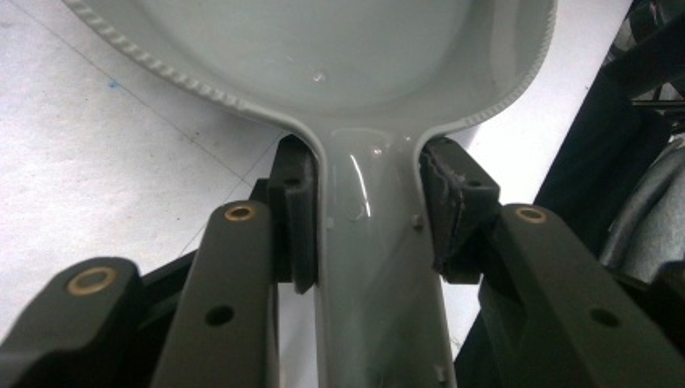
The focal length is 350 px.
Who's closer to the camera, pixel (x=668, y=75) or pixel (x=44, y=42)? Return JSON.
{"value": "pixel (x=44, y=42)"}

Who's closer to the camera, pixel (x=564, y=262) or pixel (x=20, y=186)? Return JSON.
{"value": "pixel (x=564, y=262)"}

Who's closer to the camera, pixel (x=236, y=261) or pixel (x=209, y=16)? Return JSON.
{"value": "pixel (x=236, y=261)"}

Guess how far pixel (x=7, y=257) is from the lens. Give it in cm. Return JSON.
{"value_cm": 9.7}

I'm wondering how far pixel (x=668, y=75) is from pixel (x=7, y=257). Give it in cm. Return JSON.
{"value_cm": 56.7}

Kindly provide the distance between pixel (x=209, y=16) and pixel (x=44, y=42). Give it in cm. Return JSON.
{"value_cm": 5.1}

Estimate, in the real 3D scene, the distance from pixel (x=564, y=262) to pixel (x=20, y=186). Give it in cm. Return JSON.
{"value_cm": 13.9}

